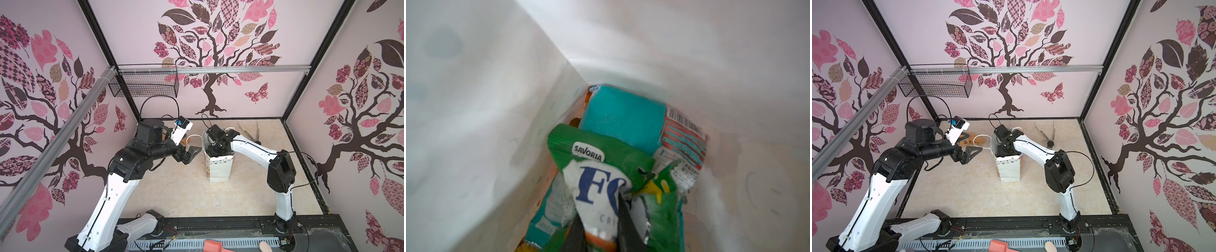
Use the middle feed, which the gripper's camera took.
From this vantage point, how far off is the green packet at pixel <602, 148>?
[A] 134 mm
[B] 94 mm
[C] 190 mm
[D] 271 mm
[B]
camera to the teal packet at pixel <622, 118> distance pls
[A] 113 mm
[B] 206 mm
[A]
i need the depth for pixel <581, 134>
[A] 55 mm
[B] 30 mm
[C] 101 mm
[C]
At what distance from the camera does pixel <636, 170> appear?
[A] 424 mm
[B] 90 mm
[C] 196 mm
[B]
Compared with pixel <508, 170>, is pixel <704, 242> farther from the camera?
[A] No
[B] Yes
[B]
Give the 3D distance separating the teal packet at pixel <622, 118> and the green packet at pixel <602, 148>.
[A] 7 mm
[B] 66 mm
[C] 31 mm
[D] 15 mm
[C]
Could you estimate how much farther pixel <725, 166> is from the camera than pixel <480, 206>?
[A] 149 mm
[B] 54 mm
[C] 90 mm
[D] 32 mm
[D]
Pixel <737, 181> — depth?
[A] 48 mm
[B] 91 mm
[B]
